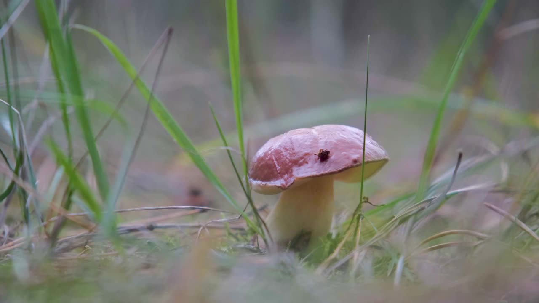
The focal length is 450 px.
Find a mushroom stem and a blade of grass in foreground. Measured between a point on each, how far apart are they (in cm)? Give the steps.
Mushroom stem: at (303, 212), depth ≈ 20.5 cm
Blade of grass in foreground: at (167, 120), depth ≈ 19.2 cm
Difference across the image ≈ 7.2 cm
Depth difference = 20.5 - 19.2 = 1.3 cm
Straight-line distance = sqrt(difference across the image^2 + depth difference^2) = sqrt(7.2^2 + 1.3^2) = 7.3 cm
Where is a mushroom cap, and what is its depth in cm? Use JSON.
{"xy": [308, 159], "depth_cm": 18.3}
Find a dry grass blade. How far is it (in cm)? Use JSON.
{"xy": [158, 208], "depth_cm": 19.2}
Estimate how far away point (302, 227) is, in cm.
20.3
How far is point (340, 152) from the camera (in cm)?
18.1
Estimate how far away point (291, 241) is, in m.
0.20
